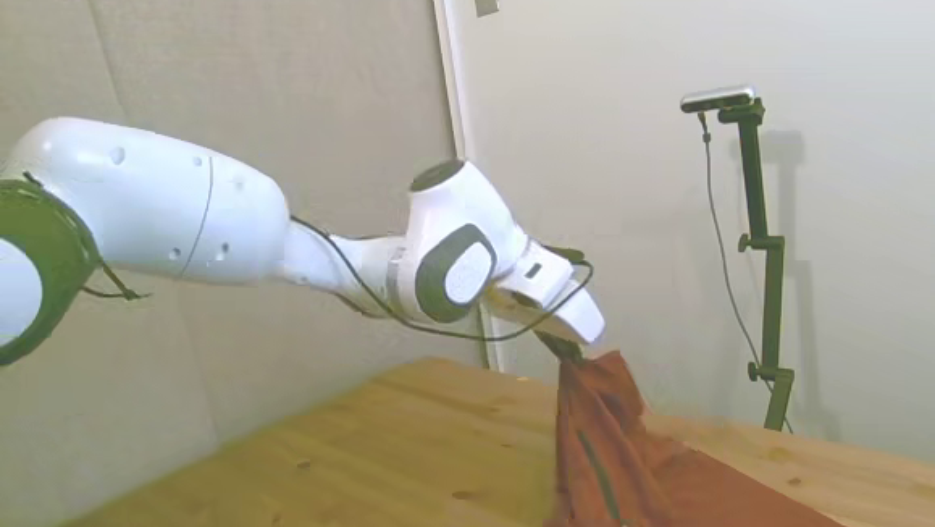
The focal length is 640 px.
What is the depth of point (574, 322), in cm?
73.4
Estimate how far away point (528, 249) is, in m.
0.750
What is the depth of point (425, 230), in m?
0.668
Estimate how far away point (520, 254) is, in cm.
74.0
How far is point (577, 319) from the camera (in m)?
0.736
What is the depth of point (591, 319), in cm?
74.8
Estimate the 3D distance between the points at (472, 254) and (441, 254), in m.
0.034
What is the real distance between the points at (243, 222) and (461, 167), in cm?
25.6
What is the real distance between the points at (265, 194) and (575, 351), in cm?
47.6
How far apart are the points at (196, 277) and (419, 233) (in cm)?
22.6
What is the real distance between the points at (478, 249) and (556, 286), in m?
0.104
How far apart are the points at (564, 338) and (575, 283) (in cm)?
12.1
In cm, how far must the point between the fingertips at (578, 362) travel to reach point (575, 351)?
3.2
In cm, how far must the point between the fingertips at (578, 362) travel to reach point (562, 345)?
6.3
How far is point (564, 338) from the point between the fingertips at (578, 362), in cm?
6.9
